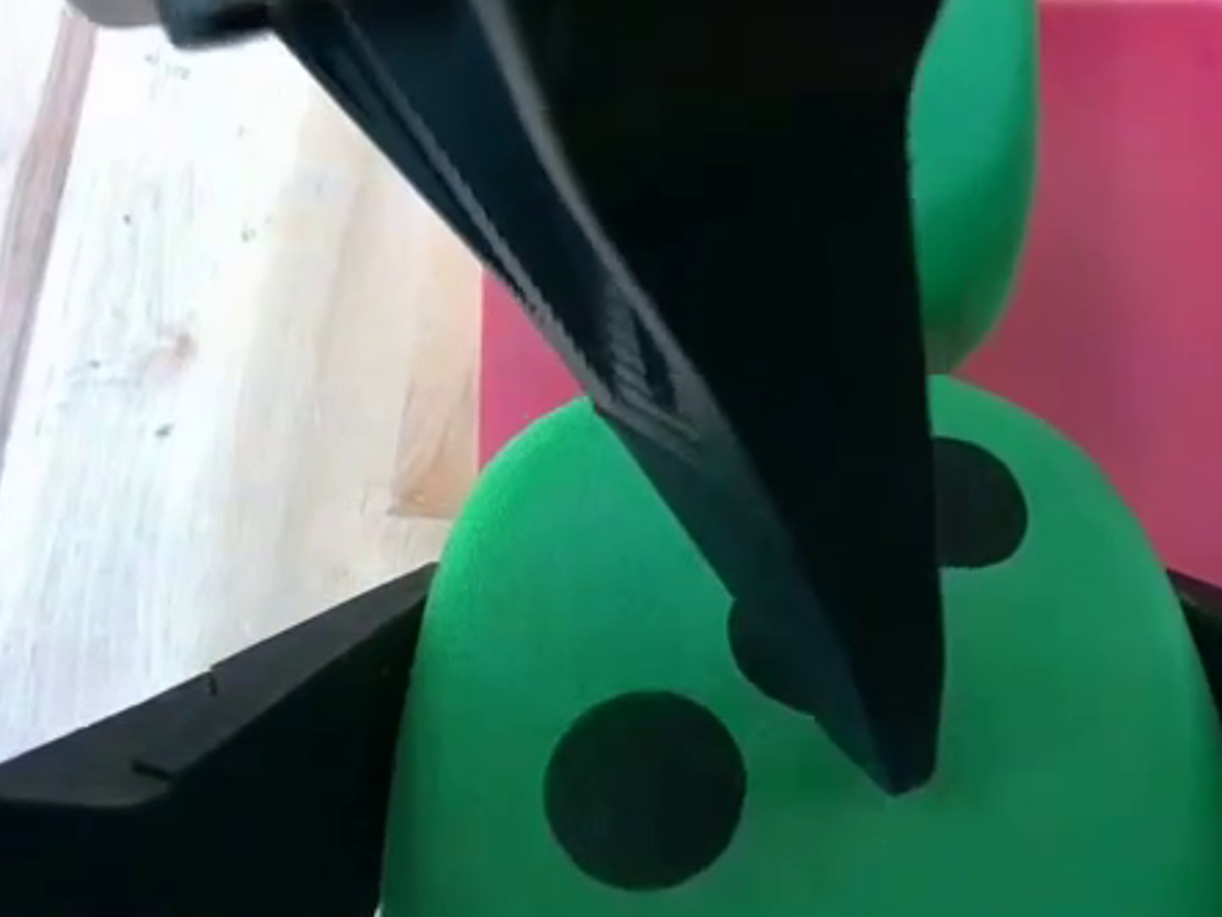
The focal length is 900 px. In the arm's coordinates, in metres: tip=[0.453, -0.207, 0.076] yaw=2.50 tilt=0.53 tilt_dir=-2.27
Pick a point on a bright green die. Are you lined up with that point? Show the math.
Bright green die: at (648, 620)
Where the gripper would land: (794, 593)
Offset right in the picture ≈ -0.016 m
Offset up in the picture ≈ -0.002 m
Picture right, in the arm's axes = (cos(yaw), sin(yaw)) = (cos(2.50), sin(2.50)) = (-0.801, 0.598)
Picture up, in the arm's axes = (-sin(yaw), cos(yaw)) = (-0.598, -0.801)
Move = offset right × picture right + offset up × picture up = -0.016 × (-0.801, 0.598) + (-0.002) × (-0.598, -0.801) = (0.014, -0.008) m
Target = tip + move = (0.453, -0.207) + (0.014, -0.008) = (0.467, -0.215) m
Distance to move = √(0.014² + (-0.008)²) = 0.016 m
Lined up (within 0.02 m)? 0.016 < 0.02, so yes
